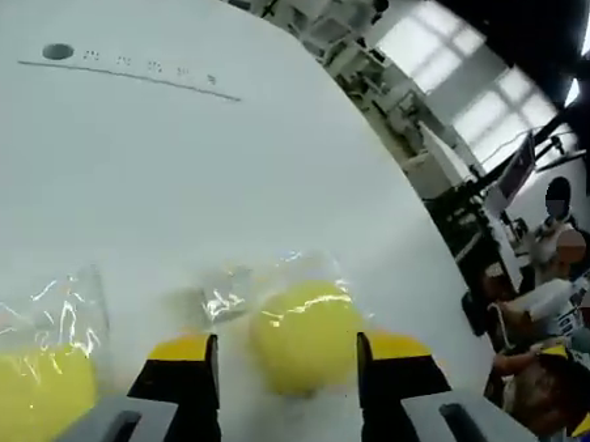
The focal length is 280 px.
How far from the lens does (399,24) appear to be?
4.018 meters

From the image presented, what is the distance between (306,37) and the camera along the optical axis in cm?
221.7

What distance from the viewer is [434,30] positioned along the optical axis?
12.015 ft

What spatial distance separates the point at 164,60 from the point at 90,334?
328mm

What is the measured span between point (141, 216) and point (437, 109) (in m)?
4.866

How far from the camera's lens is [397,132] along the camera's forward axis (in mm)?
4319

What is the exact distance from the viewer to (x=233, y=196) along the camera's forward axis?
24.3cm

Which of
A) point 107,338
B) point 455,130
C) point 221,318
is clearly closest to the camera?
point 107,338

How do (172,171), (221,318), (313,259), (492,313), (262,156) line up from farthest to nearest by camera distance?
(492,313) > (262,156) > (313,259) > (172,171) > (221,318)

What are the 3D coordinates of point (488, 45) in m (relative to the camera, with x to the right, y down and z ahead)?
(3.334, -2.920, 3.118)

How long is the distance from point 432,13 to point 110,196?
5.789 m

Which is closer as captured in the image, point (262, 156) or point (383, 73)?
point (262, 156)

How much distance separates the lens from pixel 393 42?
13.708 ft

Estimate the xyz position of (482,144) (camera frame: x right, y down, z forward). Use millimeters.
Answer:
(2966, -1163, 3530)

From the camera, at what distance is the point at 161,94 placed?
253mm

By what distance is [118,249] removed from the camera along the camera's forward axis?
0.151 meters

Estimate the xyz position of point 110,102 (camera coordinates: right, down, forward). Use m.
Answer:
(-0.174, -0.110, 0.202)

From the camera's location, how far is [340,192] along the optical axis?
37.4 centimetres

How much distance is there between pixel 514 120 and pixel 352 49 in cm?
280.7

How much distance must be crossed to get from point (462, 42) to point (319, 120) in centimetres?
502.9

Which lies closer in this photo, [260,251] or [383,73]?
[260,251]

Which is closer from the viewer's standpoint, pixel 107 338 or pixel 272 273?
pixel 107 338

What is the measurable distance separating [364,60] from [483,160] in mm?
2489
